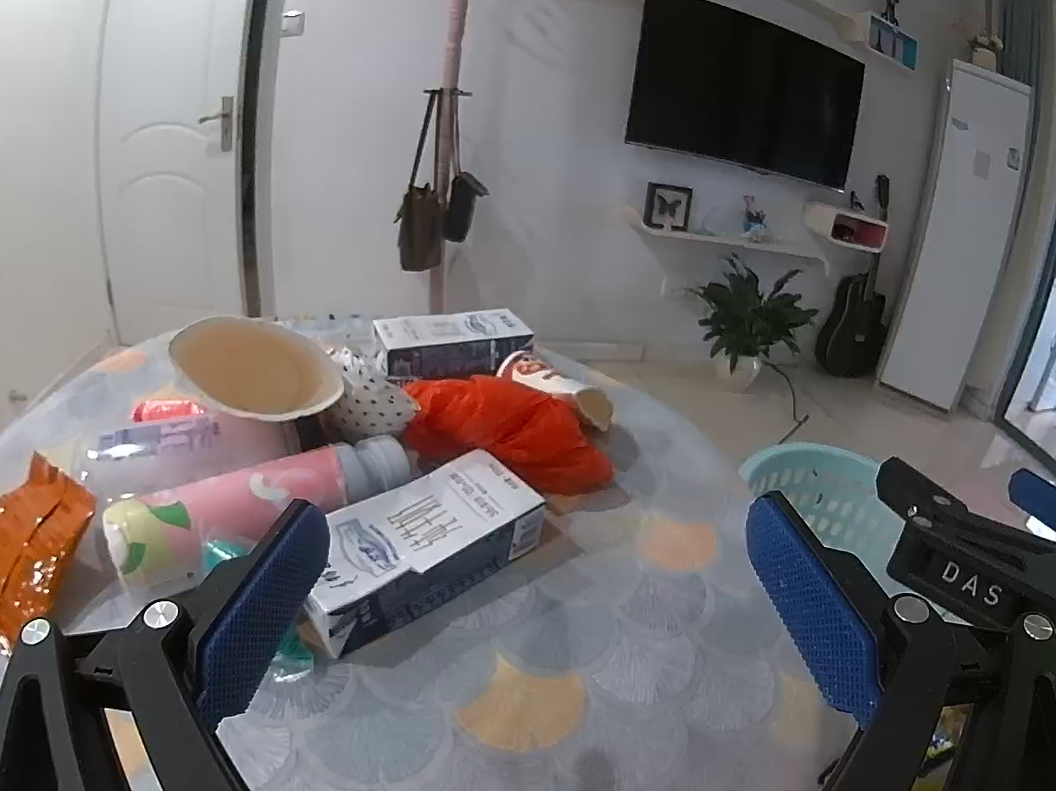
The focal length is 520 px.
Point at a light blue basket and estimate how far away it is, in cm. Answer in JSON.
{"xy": [828, 485], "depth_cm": 52.5}
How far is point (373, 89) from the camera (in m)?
1.558
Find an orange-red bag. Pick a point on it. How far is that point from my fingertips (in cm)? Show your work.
Where the fingertips would meet: pixel (537, 492), depth ≈ 13.1 cm
Orange-red bag: pixel (531, 432), depth ≈ 28.6 cm
Forward = object depth − fingertip depth = 28.6 − 13.1 = 15.5 cm
Right of the fingertips ≈ -0.3 cm
Down from the fingertips ≈ 0.7 cm
Straight-line distance = √(forward² + right² + down²) = √(15.5² + (-0.3)² + 0.7²) = 15.5 cm
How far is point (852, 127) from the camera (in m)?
1.776
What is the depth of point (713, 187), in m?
1.905
